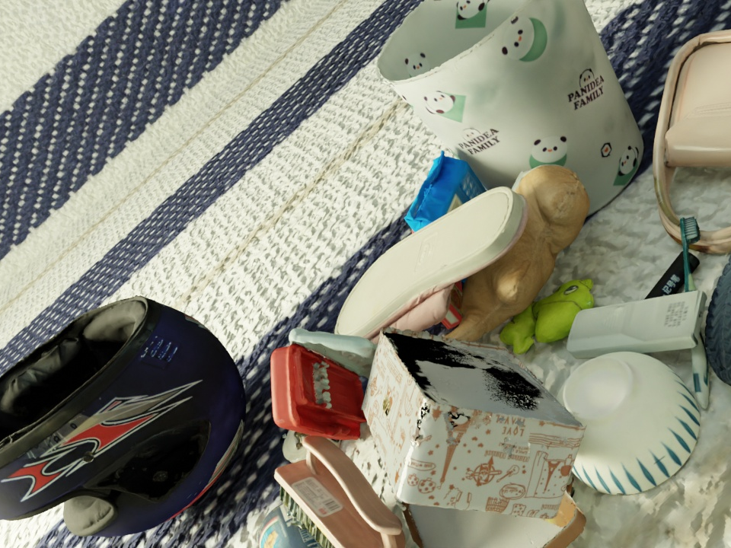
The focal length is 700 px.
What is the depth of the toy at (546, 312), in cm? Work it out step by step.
Edges: (501, 342), (593, 284)
Real span across the view ≈ 10.8 cm
Span in the image = √((593 - 501)² + (342 - 284)²) = 109 px
Distance from the camera = focal length × real span / span in the image = 700 × 10.8 / 109 = 69.4 cm
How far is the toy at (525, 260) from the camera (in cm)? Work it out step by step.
Edges: (567, 168), (474, 341)
Real span across the view ≈ 19.9 cm
Span in the image = √((567 - 474)² + (341 - 168)²) = 196 px
Distance from the camera = focal length × real span / span in the image = 700 × 19.9 / 196 = 71.1 cm
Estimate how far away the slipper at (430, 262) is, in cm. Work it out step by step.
Edges: (336, 321), (526, 203)
Real span across the view ≈ 22.5 cm
Span in the image = √((526 - 336)² + (321 - 203)²) = 224 px
Distance from the camera = focal length × real span / span in the image = 700 × 22.5 / 224 = 70.3 cm
